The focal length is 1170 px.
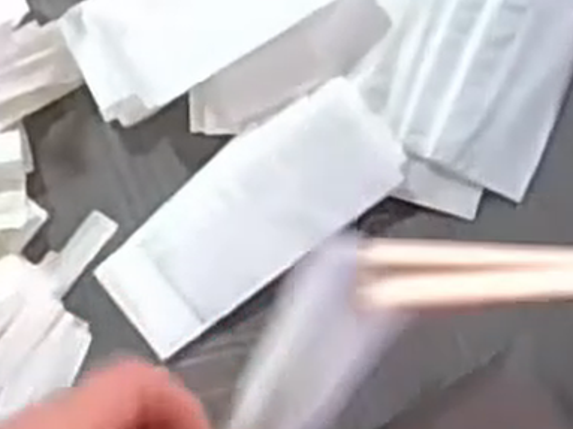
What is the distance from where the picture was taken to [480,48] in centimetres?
46.4

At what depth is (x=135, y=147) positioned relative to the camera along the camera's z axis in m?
0.478

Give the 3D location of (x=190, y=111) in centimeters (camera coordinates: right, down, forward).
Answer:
(-3.9, -4.2, 47.8)

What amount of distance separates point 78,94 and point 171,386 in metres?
0.159

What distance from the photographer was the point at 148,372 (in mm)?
363

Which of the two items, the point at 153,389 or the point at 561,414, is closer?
the point at 153,389

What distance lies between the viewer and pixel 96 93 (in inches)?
18.30

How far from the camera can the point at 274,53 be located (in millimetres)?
481

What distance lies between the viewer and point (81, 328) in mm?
472

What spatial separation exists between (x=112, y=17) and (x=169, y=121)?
0.051 m

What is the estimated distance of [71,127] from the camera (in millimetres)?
483

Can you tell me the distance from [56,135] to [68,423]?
16.7 centimetres

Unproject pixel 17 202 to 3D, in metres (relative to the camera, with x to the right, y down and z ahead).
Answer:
(-0.109, -0.005, 0.474)

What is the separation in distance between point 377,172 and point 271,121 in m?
0.047

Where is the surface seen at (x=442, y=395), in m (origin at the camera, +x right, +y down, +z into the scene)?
(0.060, 0.070, 0.461)

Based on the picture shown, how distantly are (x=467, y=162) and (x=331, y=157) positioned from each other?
0.178 ft

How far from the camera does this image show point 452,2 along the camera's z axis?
1.525 ft

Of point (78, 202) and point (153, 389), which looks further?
point (78, 202)

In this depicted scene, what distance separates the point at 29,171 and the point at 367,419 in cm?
16.8

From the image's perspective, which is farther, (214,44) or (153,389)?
(214,44)

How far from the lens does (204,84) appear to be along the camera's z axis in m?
0.480
